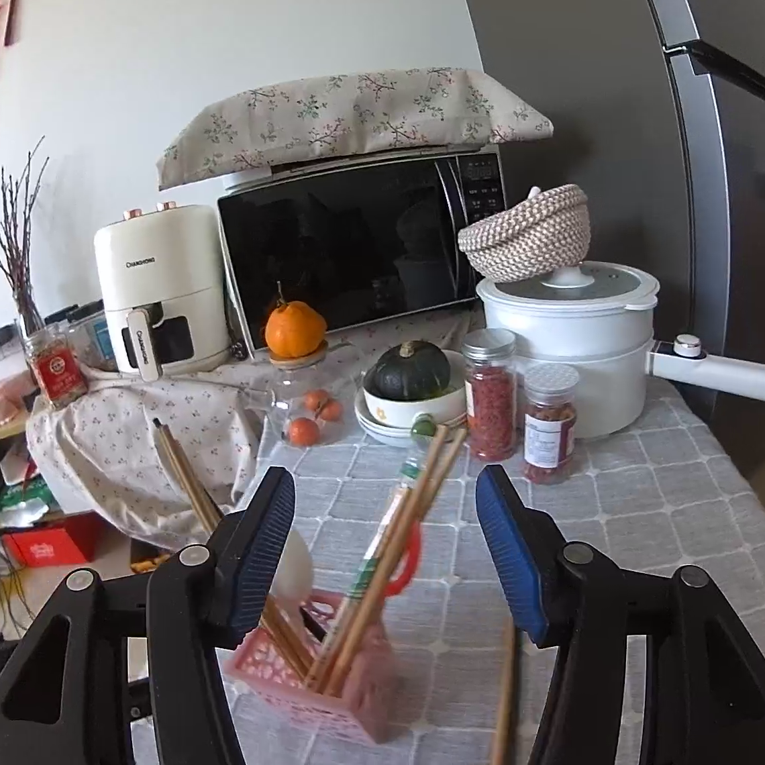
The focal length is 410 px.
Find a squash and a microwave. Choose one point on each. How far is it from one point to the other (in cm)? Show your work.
Squash: pixel (412, 371), depth ≈ 51.3 cm
Microwave: pixel (356, 237), depth ≈ 59.8 cm
Offset in the image plane ≈ 21.4 cm
Depth offset = 59.8 - 51.3 = 8.5 cm
Total distance = sqrt(offset in the image plane^2 + depth offset^2) = sqrt(21.4^2 + 8.5^2) = 23.0 cm
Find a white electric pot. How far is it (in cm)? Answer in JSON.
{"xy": [587, 317], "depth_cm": 38.5}
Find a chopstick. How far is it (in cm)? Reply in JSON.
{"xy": [296, 655], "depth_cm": 20.5}
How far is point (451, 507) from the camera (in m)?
0.412
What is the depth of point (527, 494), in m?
0.407
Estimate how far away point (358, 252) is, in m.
0.608
